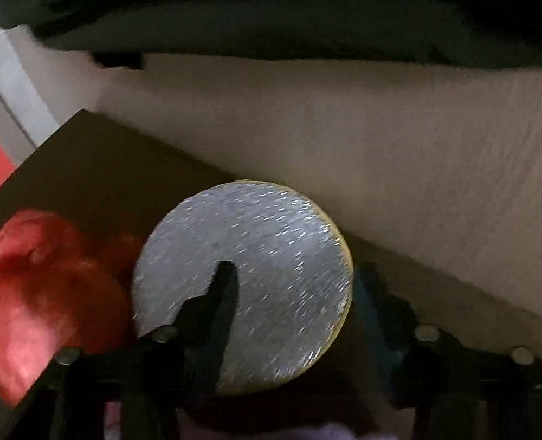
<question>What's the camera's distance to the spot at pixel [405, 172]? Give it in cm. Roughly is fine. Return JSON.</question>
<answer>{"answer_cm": 11}</answer>
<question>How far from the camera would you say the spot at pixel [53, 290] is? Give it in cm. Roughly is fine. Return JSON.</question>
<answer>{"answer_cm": 11}</answer>
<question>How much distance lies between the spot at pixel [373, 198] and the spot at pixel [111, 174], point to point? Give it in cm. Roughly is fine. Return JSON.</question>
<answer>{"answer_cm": 19}</answer>
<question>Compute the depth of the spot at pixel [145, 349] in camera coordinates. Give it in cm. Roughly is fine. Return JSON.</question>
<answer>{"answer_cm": 8}</answer>
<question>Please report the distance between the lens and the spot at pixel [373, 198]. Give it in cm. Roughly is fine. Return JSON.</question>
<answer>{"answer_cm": 14}</answer>
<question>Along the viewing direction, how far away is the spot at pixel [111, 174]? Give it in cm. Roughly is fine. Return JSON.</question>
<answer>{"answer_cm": 23}</answer>
